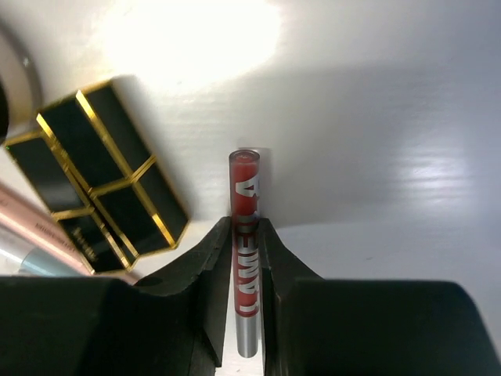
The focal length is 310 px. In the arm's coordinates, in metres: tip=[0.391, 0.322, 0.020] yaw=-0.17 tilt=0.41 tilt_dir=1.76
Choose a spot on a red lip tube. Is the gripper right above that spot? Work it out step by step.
Red lip tube: pixel (243, 196)
Going straight down, the gripper lands at: (245, 225)
Gap right in the image ≈ 0.001 m
Gap up in the image ≈ 0.019 m
Image right, in the arm's axes = (cos(yaw), sin(yaw)) = (cos(-0.17), sin(-0.17)) = (0.986, -0.169)
Image up, in the arm's axes = (-sin(yaw), cos(yaw)) = (0.169, 0.986)
Move = gap right × image right + gap up × image up = 0.001 × (0.986, -0.169) + 0.019 × (0.169, 0.986) = (0.004, 0.019) m
New position = tip + move = (0.391, 0.322) + (0.004, 0.019) = (0.395, 0.341) m
Length of the move = √(0.004² + 0.019²) = 0.019 m
Lined up (within 0.02 m)? 0.019 < 0.02, so yes
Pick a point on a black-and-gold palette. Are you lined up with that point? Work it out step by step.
Black-and-gold palette: pixel (102, 173)
Going straight down, the gripper lands at: (245, 225)
Gap right in the image ≈ -0.054 m
Gap up in the image ≈ 0.033 m
Image right, in the arm's axes = (cos(yaw), sin(yaw)) = (cos(-0.17), sin(-0.17)) = (0.986, -0.169)
Image up, in the arm's axes = (-sin(yaw), cos(yaw)) = (0.169, 0.986)
Move = gap right × image right + gap up × image up = -0.054 × (0.986, -0.169) + 0.033 × (0.169, 0.986) = (-0.048, 0.042) m
New position = tip + move = (0.391, 0.322) + (-0.048, 0.042) = (0.343, 0.364) m
Length of the move = √((-0.048)² + 0.042²) = 0.064 m
Lined up (within 0.02 m)? 0.064 ≥ 0.02, so no
